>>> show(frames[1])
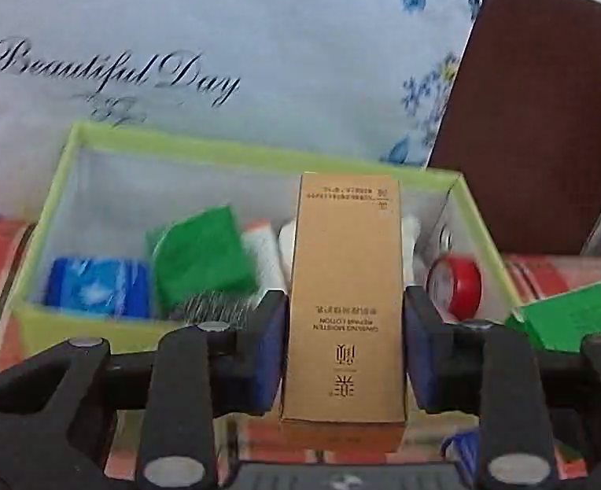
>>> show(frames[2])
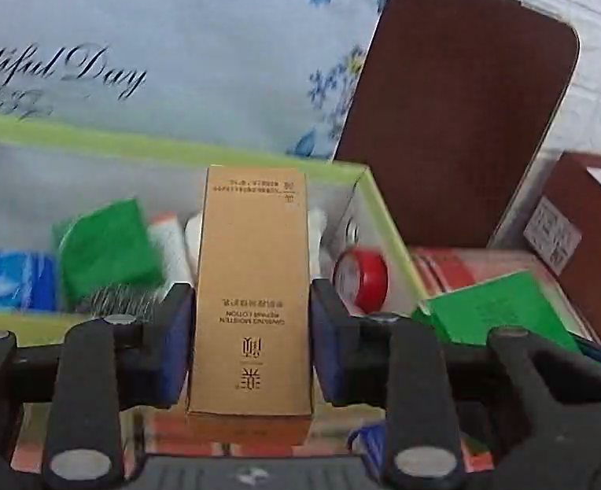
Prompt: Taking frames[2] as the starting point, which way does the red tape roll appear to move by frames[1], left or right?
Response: Right.

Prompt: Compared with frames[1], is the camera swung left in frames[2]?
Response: No.

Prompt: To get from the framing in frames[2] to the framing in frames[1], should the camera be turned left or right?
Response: Left.

